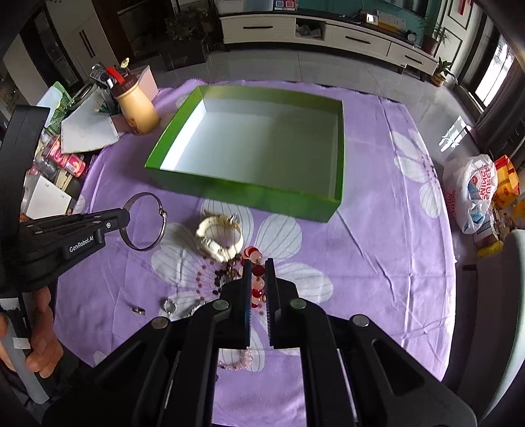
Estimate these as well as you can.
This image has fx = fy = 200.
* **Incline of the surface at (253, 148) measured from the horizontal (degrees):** 1
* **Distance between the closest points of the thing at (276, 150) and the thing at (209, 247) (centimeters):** 1.8
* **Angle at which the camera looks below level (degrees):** 68
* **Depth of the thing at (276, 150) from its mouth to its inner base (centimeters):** 6.9
